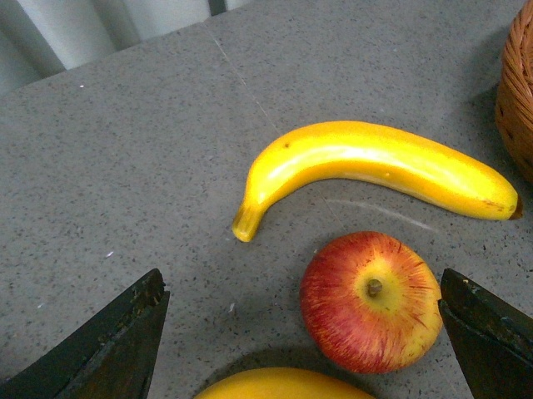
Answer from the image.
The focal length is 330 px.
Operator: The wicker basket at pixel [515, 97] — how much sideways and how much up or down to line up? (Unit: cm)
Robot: right by 15.7 and up by 2.2
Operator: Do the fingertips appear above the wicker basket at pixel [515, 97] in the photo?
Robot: no
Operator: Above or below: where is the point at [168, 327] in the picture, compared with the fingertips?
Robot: below
